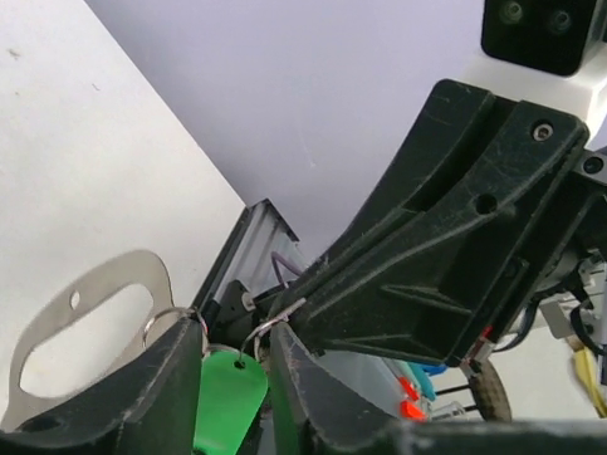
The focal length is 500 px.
Q: Which way should the gripper move sideways to get away from the silvery bottle-opener plate at (87,329), left or right?
A: right
Q: From the camera's viewpoint, does the silvery bottle-opener plate at (87,329) sit closer or farther than the green plastic tag at (226,397)?
A: farther
Q: is the silvery bottle-opener plate at (87,329) left or right of the green plastic tag at (226,397) in this picture?
A: left
